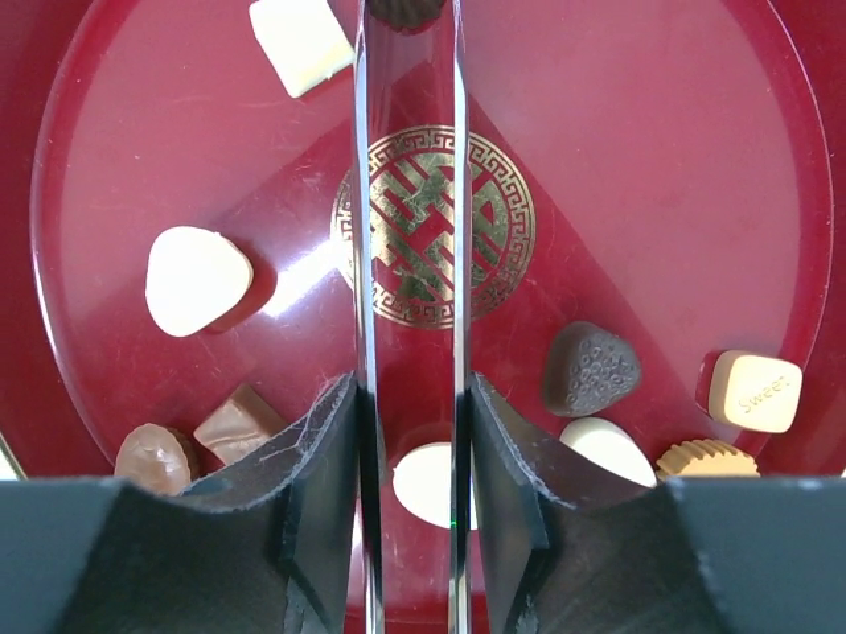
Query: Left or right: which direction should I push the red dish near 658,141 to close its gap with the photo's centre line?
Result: Left
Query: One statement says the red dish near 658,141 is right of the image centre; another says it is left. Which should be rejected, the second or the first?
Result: The second
